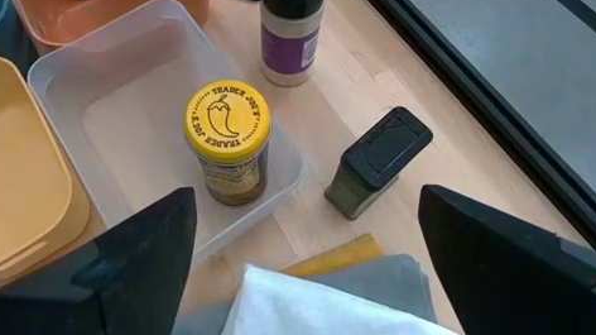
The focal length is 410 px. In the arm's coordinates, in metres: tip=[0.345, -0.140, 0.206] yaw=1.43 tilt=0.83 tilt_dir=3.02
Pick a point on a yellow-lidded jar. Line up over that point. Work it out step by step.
Yellow-lidded jar: pixel (227, 139)
Where the gripper would land: (287, 292)
Gap right in the picture: about -0.033 m
Gap up in the picture: about 0.069 m
Picture right, in the arm's axes = (cos(yaw), sin(yaw)) = (cos(1.43), sin(1.43)) = (0.140, 0.990)
Picture up, in the arm's axes = (-sin(yaw), cos(yaw)) = (-0.990, 0.140)
Move = gap right * picture right + gap up * picture up = -0.033 * (0.140, 0.990) + 0.069 * (-0.990, 0.140) = (-0.073, -0.023) m
New position = tip + move = (0.345, -0.140) + (-0.073, -0.023) = (0.272, -0.163) m
Distance to move = sqrt((-0.073)^2 + (-0.023)^2) = 0.077 m
Lined up before moving (within 0.02 m)? 0.077 >= 0.02, so no
